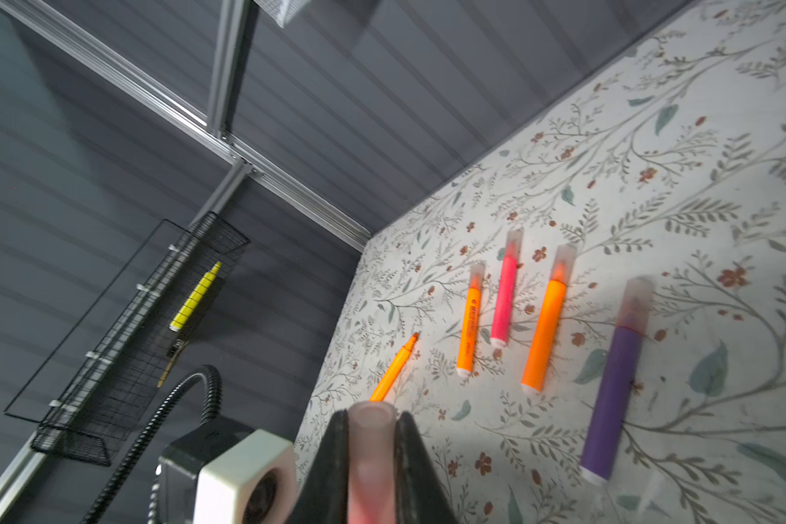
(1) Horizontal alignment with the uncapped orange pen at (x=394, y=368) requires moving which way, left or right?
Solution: Right.
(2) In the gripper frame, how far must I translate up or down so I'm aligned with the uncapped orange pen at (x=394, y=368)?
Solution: Down: 22.9 centimetres.
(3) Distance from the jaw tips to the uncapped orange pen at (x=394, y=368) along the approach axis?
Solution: About 24.8 centimetres.
